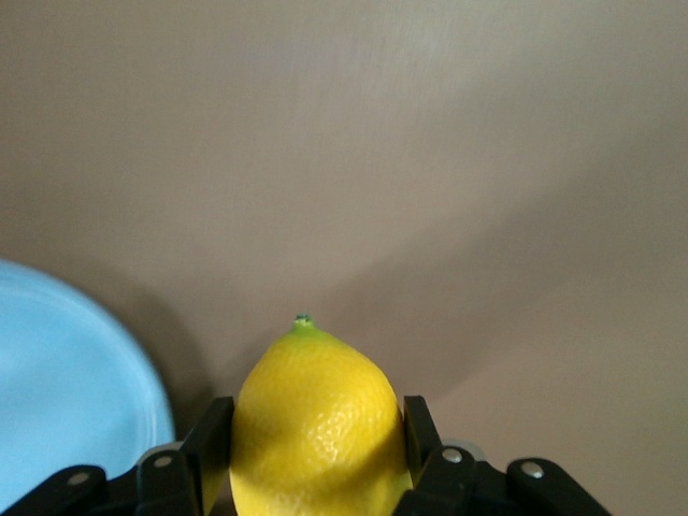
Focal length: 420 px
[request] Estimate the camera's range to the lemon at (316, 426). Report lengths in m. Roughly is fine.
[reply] About 0.12 meters.
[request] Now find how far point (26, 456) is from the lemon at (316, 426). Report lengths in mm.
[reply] 193 millimeters
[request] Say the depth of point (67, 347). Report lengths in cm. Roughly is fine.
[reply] The camera is 21 centimeters from point (67, 347).
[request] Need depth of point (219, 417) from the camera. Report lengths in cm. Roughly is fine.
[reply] Estimated at 14 centimeters.
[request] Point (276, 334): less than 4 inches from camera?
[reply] no
